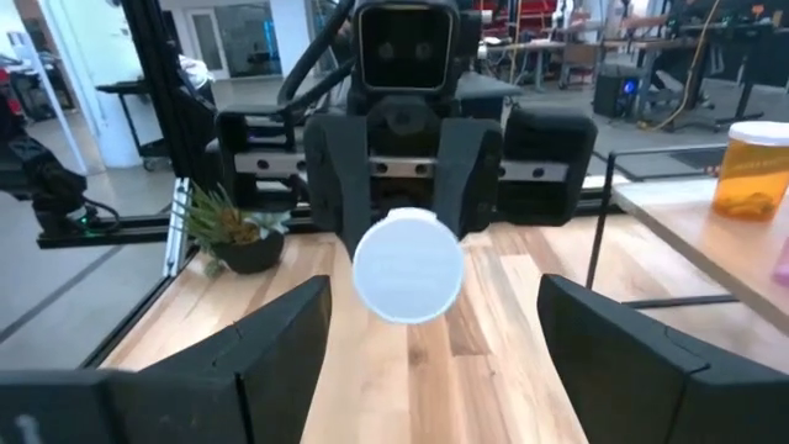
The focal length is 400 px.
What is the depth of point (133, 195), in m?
3.17
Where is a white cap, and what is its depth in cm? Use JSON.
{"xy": [409, 252], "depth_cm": 9.2}
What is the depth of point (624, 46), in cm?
421.0
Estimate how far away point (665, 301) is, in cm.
44.6
